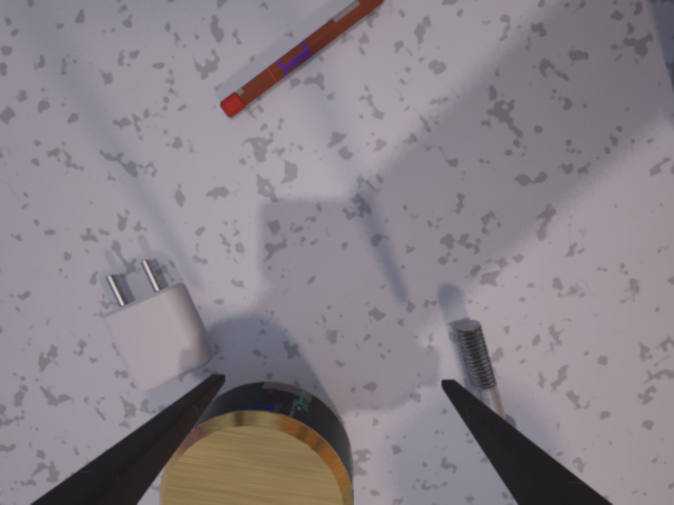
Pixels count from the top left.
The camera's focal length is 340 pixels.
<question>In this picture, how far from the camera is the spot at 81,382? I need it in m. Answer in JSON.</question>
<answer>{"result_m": 0.18}</answer>
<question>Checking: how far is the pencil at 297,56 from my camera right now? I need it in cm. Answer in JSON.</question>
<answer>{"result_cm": 15}</answer>
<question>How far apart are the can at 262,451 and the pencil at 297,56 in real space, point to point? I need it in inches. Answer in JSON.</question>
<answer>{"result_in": 7}</answer>
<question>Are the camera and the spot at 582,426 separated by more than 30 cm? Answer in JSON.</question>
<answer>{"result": false}</answer>
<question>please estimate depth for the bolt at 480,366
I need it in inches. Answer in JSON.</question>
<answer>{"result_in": 6}</answer>
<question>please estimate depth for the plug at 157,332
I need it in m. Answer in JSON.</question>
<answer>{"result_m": 0.16}</answer>
